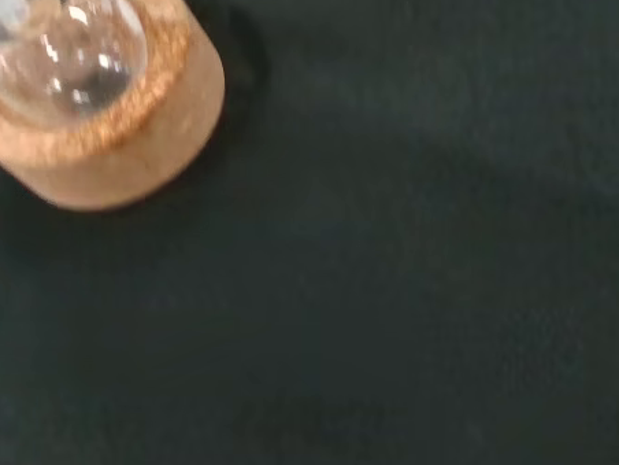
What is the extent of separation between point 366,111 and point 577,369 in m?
0.101

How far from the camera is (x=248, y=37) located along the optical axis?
0.289 meters

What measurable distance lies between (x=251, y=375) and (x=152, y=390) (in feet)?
0.097

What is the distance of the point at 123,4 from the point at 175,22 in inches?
0.71

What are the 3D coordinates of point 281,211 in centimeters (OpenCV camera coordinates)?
(-0.9, -0.6, 25.4)

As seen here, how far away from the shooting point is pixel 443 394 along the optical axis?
216 mm

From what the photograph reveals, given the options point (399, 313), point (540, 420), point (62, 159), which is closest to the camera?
point (540, 420)

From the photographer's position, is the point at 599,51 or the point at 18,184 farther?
the point at 18,184

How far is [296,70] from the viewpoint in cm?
27.7

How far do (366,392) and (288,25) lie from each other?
13.3 centimetres

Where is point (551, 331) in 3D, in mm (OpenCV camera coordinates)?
(62, 25, 215)

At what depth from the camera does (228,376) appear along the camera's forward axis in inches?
9.28

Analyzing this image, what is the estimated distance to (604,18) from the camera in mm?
251

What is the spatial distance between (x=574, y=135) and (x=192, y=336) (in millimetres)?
124

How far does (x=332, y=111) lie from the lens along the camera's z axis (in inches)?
10.44

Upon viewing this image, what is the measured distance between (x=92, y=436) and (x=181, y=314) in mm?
41

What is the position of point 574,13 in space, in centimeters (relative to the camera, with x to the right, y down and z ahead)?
(8.1, -6.7, 25.5)

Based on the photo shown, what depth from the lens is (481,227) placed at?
9.17 inches

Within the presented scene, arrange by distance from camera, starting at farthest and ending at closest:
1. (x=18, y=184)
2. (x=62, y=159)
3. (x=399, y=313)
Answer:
(x=18, y=184) → (x=62, y=159) → (x=399, y=313)

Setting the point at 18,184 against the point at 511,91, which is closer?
the point at 511,91

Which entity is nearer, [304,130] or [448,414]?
[448,414]

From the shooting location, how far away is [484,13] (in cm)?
26.5

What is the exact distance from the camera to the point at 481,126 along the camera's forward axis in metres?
0.247
